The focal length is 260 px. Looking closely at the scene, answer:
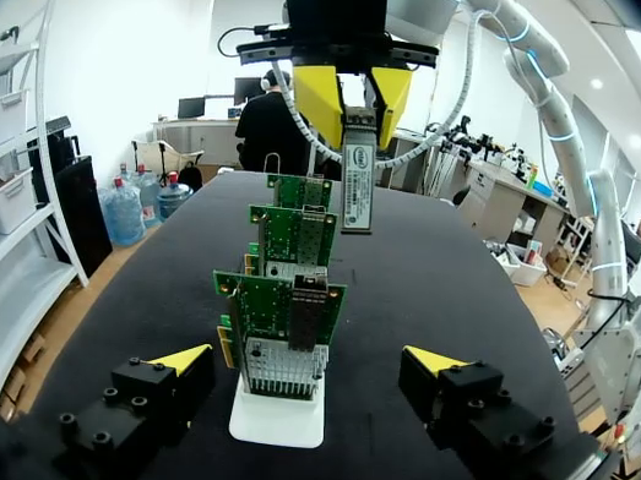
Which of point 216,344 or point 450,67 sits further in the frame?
point 450,67

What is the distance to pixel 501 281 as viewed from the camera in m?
0.415

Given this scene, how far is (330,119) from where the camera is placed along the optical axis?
125 mm

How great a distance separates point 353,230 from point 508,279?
46.7 centimetres

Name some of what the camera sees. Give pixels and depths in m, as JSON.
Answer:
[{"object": "held module", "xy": [358, 183], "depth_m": 0.136}]

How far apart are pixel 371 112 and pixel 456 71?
10.737ft

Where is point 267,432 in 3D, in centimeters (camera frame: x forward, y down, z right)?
(16.6, 15.9, -4.2)

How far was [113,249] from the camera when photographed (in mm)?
1411

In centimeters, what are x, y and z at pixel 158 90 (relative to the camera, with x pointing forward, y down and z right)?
(202.9, -166.5, -170.2)

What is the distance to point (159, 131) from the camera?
2.290 metres

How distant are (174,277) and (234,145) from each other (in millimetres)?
3018

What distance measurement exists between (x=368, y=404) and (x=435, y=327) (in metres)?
0.149

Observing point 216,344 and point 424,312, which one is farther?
point 424,312

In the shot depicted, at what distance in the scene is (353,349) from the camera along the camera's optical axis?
0.260 metres

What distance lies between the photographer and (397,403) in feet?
0.678

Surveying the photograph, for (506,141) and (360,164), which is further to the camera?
(506,141)

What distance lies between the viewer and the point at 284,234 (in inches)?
7.62

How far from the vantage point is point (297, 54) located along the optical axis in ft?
0.452
